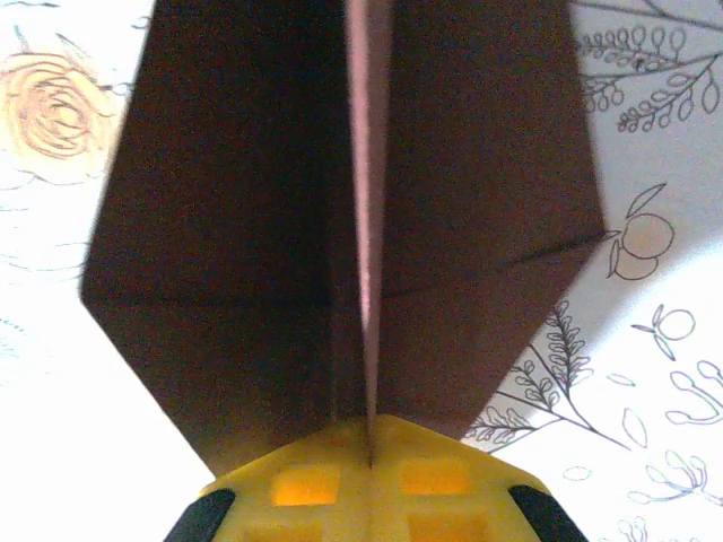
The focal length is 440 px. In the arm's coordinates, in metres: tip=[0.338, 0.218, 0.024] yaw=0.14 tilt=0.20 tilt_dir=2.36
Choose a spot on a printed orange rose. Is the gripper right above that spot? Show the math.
Printed orange rose: pixel (59, 117)
Going straight down, the gripper lands at: (374, 412)
Offset right in the image ≈ -0.064 m
Offset up in the image ≈ 0.067 m
Image right, in the arm's axes = (cos(yaw), sin(yaw)) = (cos(0.14), sin(0.14)) = (0.990, 0.140)
Image up, in the arm's axes = (-sin(yaw), cos(yaw)) = (-0.140, 0.990)
Move = offset right * image right + offset up * image up = -0.064 * (0.990, 0.140) + 0.067 * (-0.140, 0.990) = (-0.073, 0.057) m
New position = tip + move = (0.338, 0.218) + (-0.073, 0.057) = (0.265, 0.275) m
Length of the move = sqrt((-0.073)^2 + 0.057^2) = 0.093 m
Lined up (within 0.02 m)? 0.093 >= 0.02, so no
